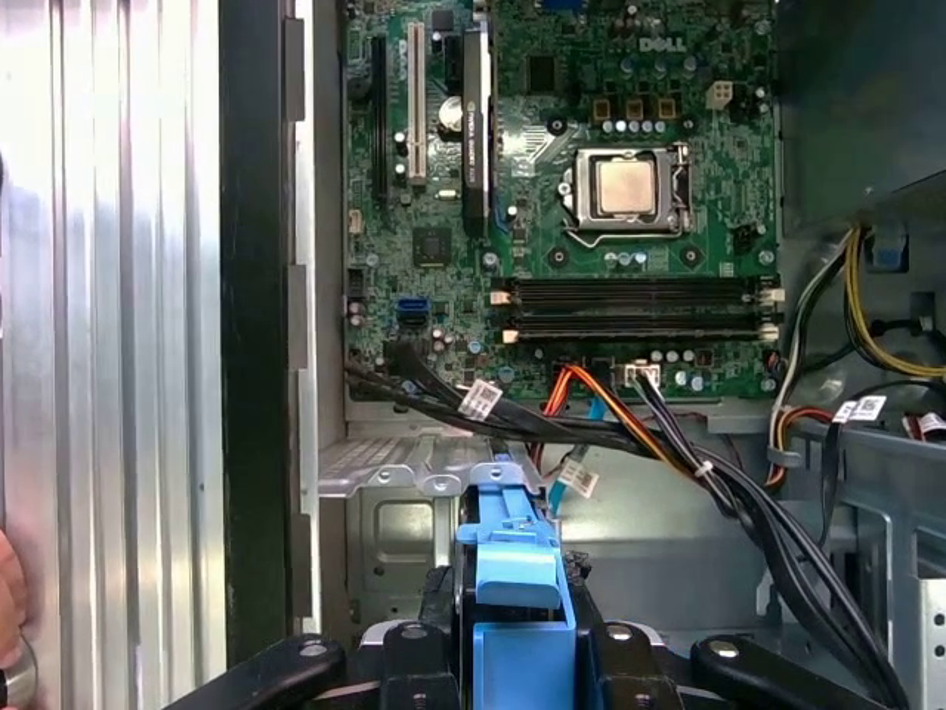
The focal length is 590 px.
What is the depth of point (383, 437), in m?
0.330
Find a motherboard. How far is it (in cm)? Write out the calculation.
Location: (563, 200)
Opposite edges: (348, 200), (776, 200)
Apparent size = 776 - 348 = 428 px
Real size ≈ 24.6 cm
Distance from the camera = focal length * real size / apparent size = 590 * 24.6 / 428 = 33.9 cm
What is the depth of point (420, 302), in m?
0.327
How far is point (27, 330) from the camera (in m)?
0.345
